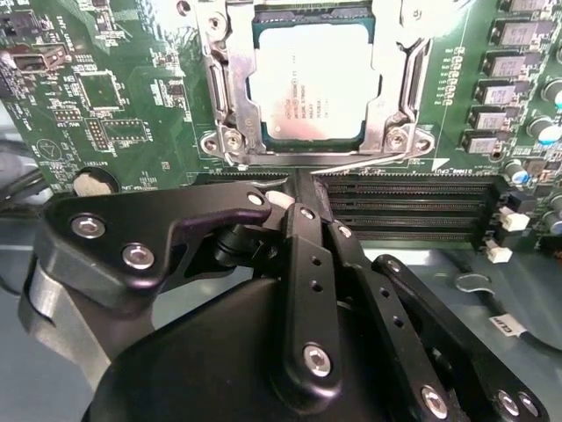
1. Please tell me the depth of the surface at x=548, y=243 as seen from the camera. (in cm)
17.9
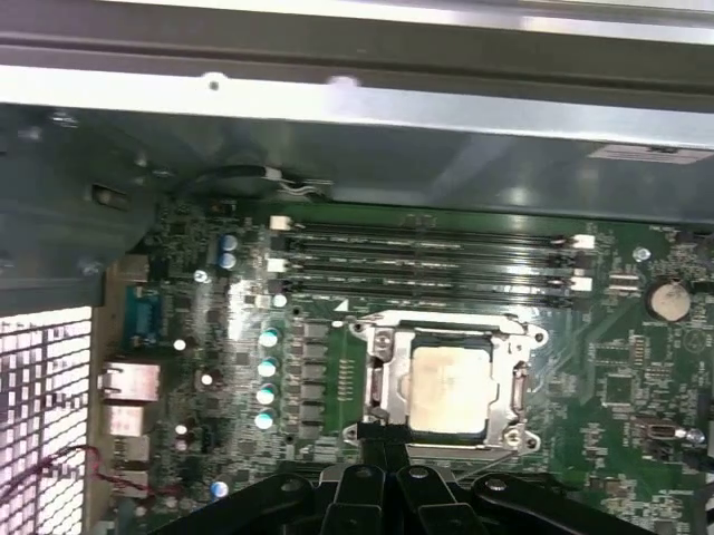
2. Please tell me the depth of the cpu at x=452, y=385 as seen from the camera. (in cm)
22.5
